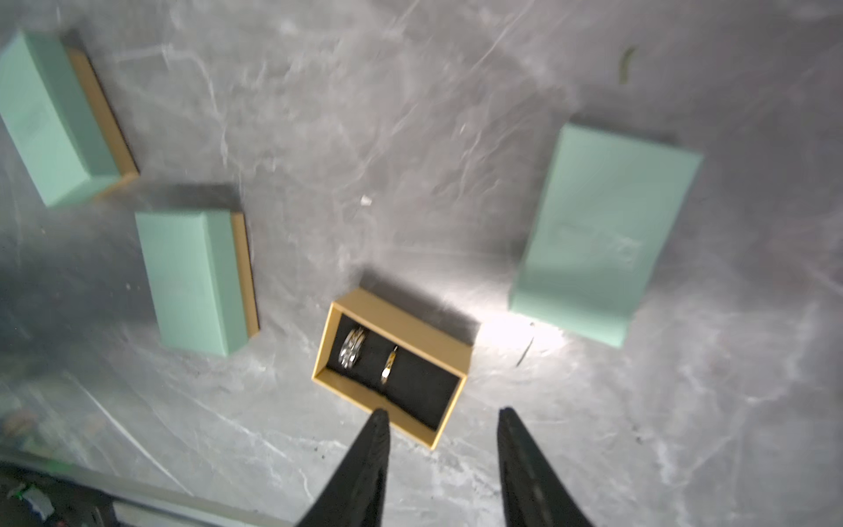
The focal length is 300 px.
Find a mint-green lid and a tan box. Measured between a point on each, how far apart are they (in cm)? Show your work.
Mint-green lid: at (619, 182), depth: about 12.0 cm
Tan box: at (361, 306), depth: about 15.9 cm
Offset across the image: about 12.5 cm
Depth offset = 15.9 - 12.0 = 3.9 cm
Straight-line distance = sqrt(offset across the image^2 + depth offset^2) = sqrt(12.5^2 + 3.9^2) = 13.1 cm
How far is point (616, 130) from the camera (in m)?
0.13
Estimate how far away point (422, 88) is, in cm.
14.4
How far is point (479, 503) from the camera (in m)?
0.19
